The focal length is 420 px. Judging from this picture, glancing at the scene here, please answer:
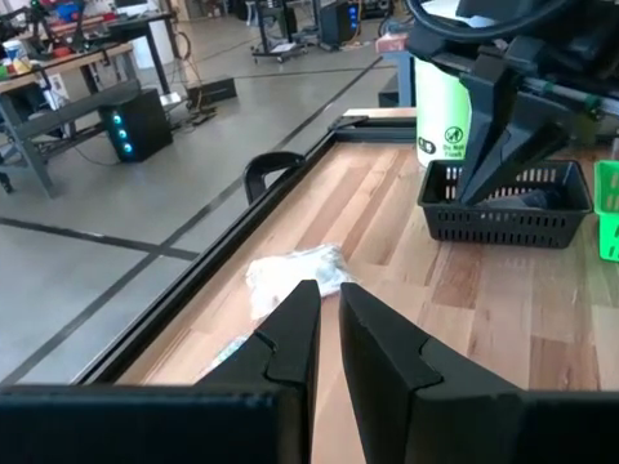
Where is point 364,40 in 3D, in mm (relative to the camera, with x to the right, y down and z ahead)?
(804, -2837, 6227)

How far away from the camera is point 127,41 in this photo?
347.8 cm

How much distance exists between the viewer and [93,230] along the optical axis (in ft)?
8.367

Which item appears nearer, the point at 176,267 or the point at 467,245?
the point at 467,245

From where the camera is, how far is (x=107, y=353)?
0.366 m

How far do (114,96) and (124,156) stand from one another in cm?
50.7

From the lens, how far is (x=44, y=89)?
9.953ft

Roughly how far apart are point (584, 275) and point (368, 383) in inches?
15.38

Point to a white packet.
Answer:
[293,279]

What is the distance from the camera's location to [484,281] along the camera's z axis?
1.315 ft

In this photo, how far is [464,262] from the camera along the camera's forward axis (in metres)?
0.429

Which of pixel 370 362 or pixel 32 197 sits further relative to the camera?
pixel 32 197

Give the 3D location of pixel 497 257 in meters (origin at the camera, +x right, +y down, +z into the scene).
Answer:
(0.188, 0.025, 0.427)

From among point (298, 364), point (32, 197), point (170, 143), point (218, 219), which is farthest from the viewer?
point (170, 143)

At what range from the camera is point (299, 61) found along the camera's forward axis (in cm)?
579.1

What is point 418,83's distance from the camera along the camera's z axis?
1.887 feet

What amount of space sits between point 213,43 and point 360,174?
6372 mm

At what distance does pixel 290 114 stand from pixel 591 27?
3916 mm
